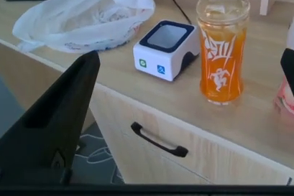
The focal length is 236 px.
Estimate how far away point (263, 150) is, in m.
0.32
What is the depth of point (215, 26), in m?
0.28
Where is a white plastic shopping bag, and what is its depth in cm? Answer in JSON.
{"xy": [86, 15], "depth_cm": 70.9}
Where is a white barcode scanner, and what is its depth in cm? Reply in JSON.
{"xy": [164, 51], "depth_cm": 42.1}
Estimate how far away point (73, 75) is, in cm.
10.0
